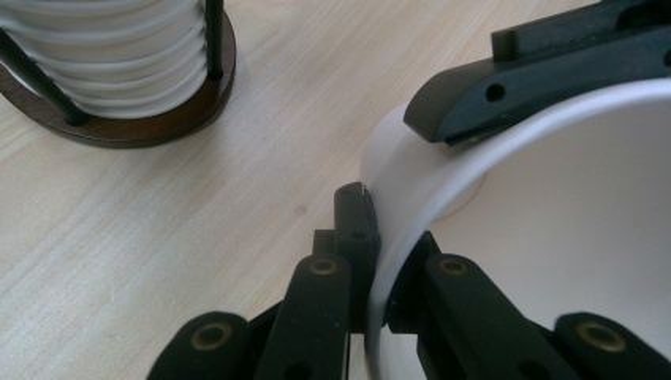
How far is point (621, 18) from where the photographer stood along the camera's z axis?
0.08m

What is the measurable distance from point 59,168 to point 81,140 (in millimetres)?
16

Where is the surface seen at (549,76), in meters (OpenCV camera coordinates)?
(0.045, -0.024, 0.072)

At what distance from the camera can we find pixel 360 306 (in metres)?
0.08

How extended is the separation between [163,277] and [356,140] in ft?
0.41

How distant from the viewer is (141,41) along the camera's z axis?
0.12 meters

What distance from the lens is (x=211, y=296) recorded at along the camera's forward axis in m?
0.16

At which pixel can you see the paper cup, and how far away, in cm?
[554, 238], 15.4 cm

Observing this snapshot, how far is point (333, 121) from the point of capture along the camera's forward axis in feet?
0.66

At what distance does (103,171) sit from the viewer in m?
0.16

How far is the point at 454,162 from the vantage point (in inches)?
2.89

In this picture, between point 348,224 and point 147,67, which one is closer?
point 348,224

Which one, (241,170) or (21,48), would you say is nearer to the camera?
(21,48)

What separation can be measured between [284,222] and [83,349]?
99mm

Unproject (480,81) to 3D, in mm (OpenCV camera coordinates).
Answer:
(27, -20, 63)

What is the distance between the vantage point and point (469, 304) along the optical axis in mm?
60
